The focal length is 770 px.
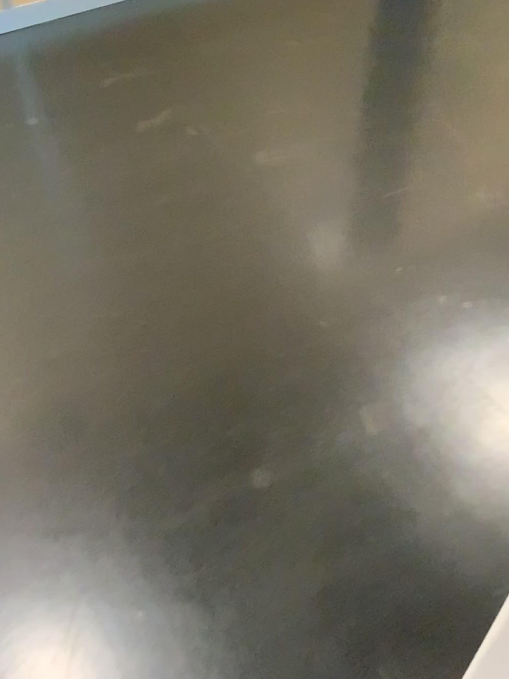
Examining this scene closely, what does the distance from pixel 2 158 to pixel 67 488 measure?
1.17 meters

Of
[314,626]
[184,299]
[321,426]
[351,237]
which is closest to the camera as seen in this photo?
[314,626]

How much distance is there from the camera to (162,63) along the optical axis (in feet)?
8.49

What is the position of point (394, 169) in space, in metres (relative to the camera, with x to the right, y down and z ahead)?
(0.39, -0.48, 2.16)

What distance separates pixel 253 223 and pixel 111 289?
0.42 meters

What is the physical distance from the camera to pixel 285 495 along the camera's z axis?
1.47 metres

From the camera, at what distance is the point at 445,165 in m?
2.18

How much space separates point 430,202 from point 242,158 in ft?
1.80

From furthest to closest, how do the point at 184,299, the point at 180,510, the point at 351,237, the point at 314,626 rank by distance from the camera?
the point at 351,237, the point at 184,299, the point at 180,510, the point at 314,626

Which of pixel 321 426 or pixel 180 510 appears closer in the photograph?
pixel 180 510

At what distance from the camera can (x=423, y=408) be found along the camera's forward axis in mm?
1600

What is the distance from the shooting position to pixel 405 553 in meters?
1.39

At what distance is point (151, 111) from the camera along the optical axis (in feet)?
7.81

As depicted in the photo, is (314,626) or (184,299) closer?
(314,626)

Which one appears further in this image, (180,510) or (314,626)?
(180,510)

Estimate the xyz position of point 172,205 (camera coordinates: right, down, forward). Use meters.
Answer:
(-0.22, -0.36, 2.06)

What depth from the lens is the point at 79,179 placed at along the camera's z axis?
84.1 inches

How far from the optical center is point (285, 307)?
180 centimetres

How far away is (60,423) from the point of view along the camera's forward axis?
5.15 feet

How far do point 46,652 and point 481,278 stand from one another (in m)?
1.26

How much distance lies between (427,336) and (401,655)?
2.33ft

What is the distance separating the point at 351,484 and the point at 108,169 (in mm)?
1192

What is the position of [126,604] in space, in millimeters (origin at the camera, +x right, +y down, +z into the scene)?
(-219, 450, 1321)
